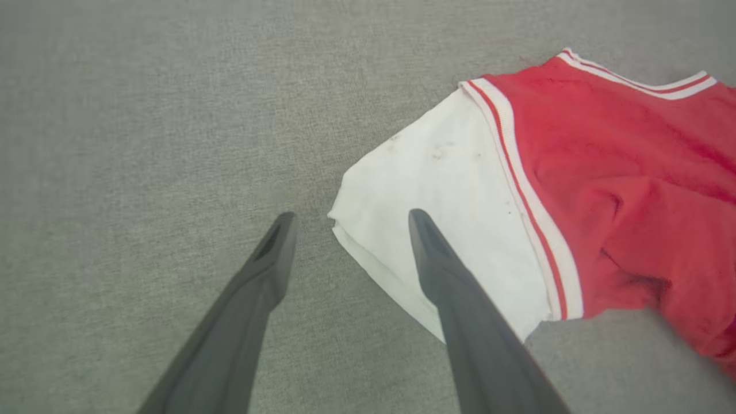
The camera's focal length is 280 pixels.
Prompt: How far back from the lens is pixel (71, 208)?
[A] 15 cm
[B] 32 cm
Response: A

Prompt: How far back from the lens is pixel (571, 357)?
[A] 16 cm
[B] 7 cm
Response: A

Prompt: How far back from the lens is pixel (613, 262)?
[A] 16 cm
[B] 10 cm
Response: A

Prompt: How far back from the lens is pixel (489, 35)?
[A] 75 cm
[B] 49 cm
[C] 32 cm
[D] 21 cm
Response: D

Prompt: How far back from the lens is pixel (289, 238)?
[A] 4 cm
[B] 9 cm
Response: B

Prompt: How far back from the lens is pixel (257, 72)?
[A] 71 cm
[B] 19 cm
[C] 36 cm
Response: B

Prompt: Need depth of pixel (643, 17) from the camera.
[A] 24 cm
[B] 15 cm
[C] 61 cm
[D] 38 cm
Response: A

Prompt: how far apart pixel (643, 17) and pixel (489, 35)
[A] 17 cm
[B] 55 cm
[C] 31 cm
Response: A

